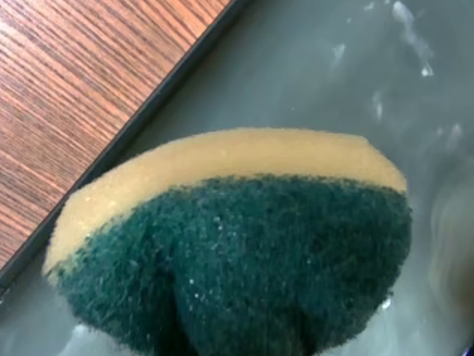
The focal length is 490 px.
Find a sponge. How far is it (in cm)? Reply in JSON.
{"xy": [228, 250], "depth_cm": 7.2}
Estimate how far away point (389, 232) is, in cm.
7.5
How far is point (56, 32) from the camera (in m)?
0.15
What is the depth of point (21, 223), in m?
0.15
